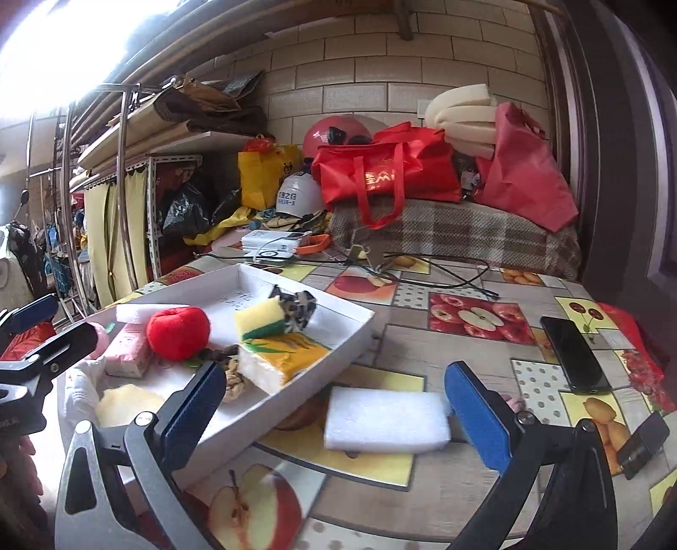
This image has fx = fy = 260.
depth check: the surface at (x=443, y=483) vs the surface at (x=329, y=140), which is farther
The surface at (x=329, y=140)
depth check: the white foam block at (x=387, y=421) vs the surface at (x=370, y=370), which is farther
The surface at (x=370, y=370)
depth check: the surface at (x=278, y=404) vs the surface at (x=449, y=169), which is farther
The surface at (x=449, y=169)
